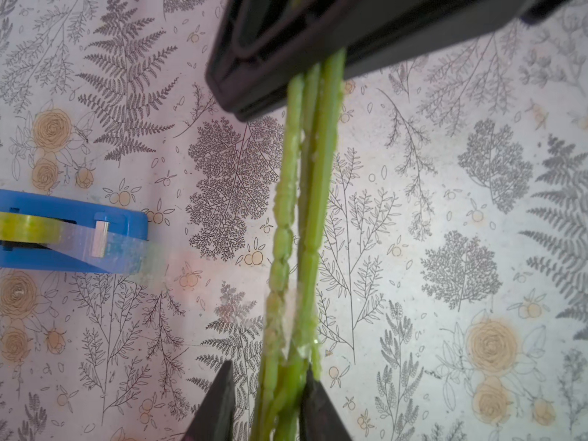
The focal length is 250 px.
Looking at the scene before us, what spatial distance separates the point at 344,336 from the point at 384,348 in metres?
0.033

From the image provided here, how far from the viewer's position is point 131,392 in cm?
18.8

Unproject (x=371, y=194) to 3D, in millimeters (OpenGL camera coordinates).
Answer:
(63, 20, -215)

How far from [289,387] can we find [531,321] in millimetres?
229

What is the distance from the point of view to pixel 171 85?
0.218m

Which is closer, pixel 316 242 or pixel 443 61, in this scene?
pixel 316 242

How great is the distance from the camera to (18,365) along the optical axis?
18.6 cm

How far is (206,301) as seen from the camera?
0.653 ft

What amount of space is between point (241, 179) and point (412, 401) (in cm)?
21.6

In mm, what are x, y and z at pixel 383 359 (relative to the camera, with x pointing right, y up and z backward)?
(70, -104, -201)

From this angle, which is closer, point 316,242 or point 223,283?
point 316,242

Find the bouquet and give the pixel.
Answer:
[314,191]

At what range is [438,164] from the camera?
0.221 metres

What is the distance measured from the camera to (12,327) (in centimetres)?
18.9

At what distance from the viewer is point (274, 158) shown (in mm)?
215

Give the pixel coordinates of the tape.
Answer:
[50, 231]

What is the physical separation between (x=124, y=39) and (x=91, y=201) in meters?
0.146

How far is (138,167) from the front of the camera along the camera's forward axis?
209 millimetres

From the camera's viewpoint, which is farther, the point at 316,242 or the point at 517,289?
the point at 517,289
